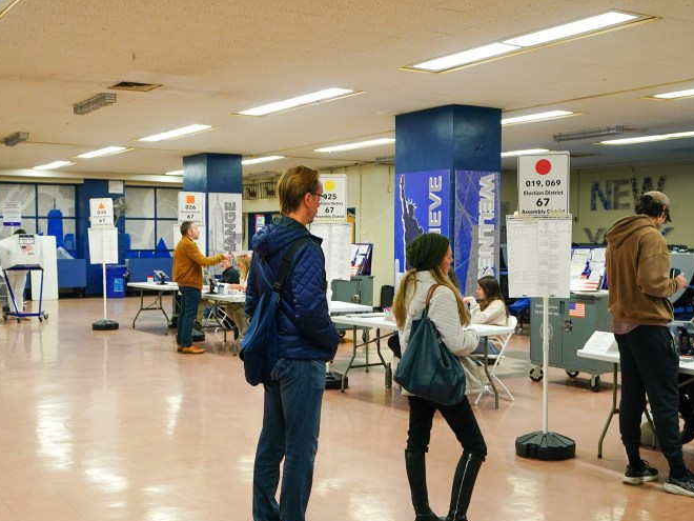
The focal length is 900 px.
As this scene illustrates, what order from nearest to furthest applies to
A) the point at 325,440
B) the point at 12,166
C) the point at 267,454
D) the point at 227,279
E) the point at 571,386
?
the point at 267,454 < the point at 325,440 < the point at 571,386 < the point at 227,279 < the point at 12,166

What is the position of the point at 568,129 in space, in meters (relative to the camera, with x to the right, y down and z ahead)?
(3.04, -1.79, 12.34)

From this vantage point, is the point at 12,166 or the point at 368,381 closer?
the point at 368,381

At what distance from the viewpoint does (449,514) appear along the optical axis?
169 inches

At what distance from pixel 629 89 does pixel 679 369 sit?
4.43 meters

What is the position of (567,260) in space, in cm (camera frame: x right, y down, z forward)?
(144, 0, 585)

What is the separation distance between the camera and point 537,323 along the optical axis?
8466 mm

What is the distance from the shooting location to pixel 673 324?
5.65 meters

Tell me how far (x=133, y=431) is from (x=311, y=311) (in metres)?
3.54

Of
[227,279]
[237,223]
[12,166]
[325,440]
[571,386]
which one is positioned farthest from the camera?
[12,166]

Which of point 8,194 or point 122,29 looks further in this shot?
point 8,194

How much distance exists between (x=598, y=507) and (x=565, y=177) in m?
2.14

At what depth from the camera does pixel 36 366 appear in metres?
10.2

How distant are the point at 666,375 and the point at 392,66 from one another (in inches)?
153

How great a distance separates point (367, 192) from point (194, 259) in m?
6.90

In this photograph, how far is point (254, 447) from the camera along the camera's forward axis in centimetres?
629

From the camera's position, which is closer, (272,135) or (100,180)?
(272,135)

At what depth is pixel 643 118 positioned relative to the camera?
11183 millimetres

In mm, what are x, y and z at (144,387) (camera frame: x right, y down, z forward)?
(-1976, 1244, 8783)

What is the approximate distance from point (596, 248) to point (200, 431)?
16.9ft

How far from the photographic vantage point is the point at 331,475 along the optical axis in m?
5.53

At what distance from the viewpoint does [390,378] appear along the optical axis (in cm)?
895

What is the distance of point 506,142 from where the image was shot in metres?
14.0
